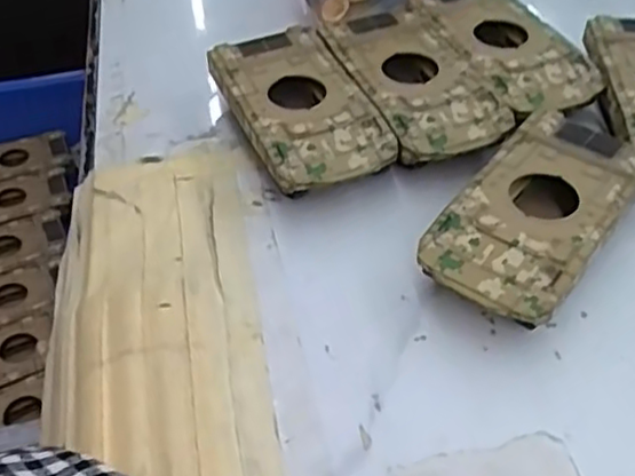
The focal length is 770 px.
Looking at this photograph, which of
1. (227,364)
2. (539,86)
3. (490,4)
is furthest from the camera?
(490,4)

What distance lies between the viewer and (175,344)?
254 mm

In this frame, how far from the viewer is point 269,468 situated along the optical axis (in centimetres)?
23.1

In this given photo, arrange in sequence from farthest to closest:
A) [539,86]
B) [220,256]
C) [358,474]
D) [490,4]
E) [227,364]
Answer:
[490,4] → [539,86] → [220,256] → [227,364] → [358,474]

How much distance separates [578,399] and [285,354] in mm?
96

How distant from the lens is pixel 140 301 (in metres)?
0.270

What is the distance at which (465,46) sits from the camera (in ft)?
1.138

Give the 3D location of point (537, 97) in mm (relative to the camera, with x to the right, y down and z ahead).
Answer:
(92, -59, 326)

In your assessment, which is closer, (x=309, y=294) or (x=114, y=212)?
(x=309, y=294)

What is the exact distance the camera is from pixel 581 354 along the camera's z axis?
0.260 m

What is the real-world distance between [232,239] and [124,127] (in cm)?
9.0

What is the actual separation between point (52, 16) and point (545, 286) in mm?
824

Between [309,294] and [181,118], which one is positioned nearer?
[309,294]

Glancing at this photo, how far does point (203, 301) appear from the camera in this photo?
0.270 m

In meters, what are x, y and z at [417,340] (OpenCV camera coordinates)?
(0.034, 0.035, 0.265)

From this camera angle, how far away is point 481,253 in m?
0.262

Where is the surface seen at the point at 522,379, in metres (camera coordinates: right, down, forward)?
(0.067, 0.046, 0.253)

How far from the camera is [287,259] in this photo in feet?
0.951

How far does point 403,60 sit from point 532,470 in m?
0.188

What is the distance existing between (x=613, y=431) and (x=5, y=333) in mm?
411

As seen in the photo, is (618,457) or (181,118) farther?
(181,118)

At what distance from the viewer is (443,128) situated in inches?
12.20

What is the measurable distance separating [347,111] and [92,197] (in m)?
0.110
